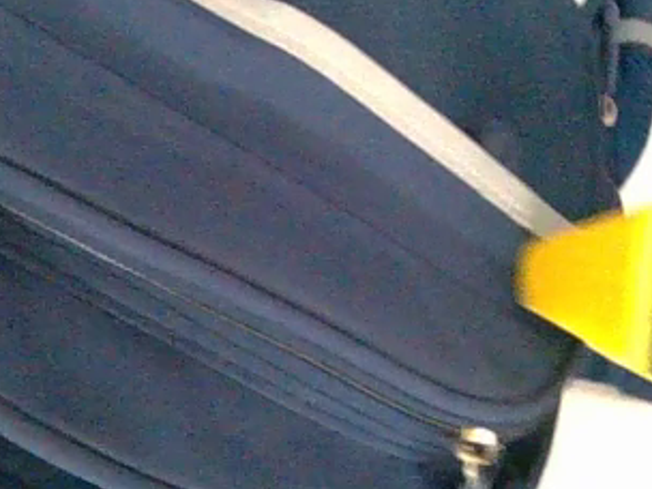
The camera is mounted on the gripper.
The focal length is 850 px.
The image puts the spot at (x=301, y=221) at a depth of 167 mm.
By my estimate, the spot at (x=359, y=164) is 176 mm from the camera.
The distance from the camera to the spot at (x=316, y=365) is 171 mm.
